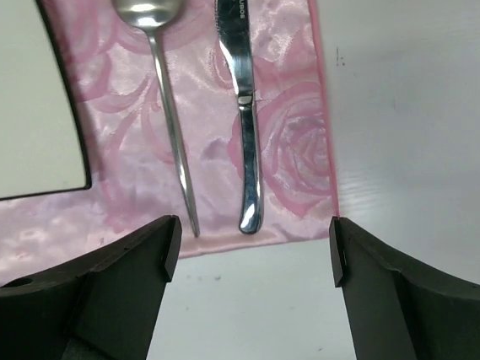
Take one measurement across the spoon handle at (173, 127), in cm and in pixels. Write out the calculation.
True size ~ 15.6 cm
Edge pixels: (153, 33), (197, 236)
Size in the image = sqrt((197 - 153)**2 + (236 - 33)**2) = 208 px
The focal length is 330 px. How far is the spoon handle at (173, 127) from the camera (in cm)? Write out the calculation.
Distance from the camera = focal length * true size / size in the image = 330 * 15.6 / 208 = 24.8 cm
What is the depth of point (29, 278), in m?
0.080
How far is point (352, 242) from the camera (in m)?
0.120
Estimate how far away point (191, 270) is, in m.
0.300
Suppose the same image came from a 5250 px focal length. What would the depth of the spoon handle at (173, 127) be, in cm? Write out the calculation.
Distance from the camera = focal length * true size / size in the image = 5250 * 15.6 / 208 = 393.8 cm
